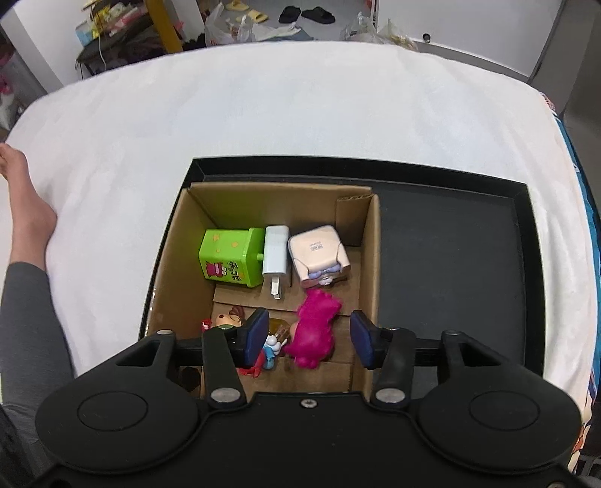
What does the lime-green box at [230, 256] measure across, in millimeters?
The lime-green box at [230, 256]: about 56 mm.
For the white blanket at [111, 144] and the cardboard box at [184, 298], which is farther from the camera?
Looks like the white blanket.
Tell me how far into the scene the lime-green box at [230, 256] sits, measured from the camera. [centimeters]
About 22.5 cm.
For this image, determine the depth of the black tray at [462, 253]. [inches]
I'd say 10.5 in.
